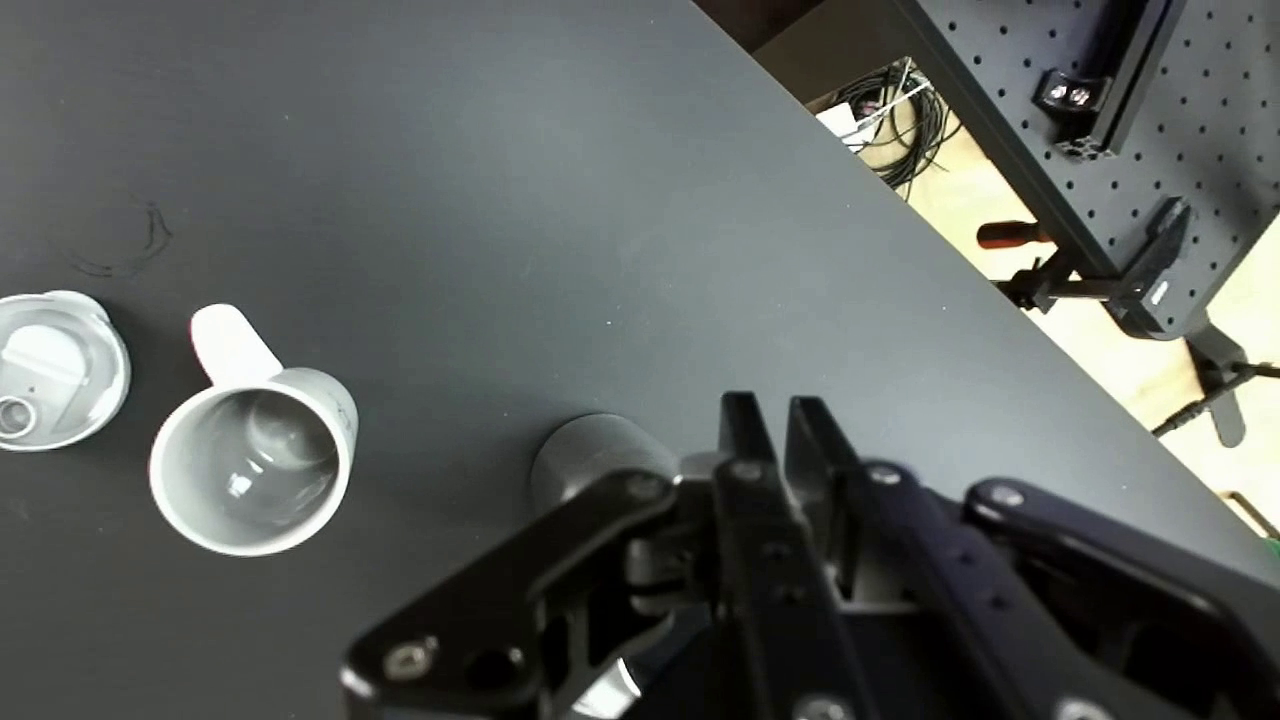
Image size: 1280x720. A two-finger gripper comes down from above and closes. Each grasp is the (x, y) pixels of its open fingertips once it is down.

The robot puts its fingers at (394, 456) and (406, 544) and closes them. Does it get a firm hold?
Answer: No

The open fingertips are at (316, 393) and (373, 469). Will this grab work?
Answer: No

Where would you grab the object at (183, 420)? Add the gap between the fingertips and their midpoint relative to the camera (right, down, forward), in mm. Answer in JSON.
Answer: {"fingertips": [[165, 416], [361, 413]], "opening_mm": 90, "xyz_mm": [-191, 26, 372]}

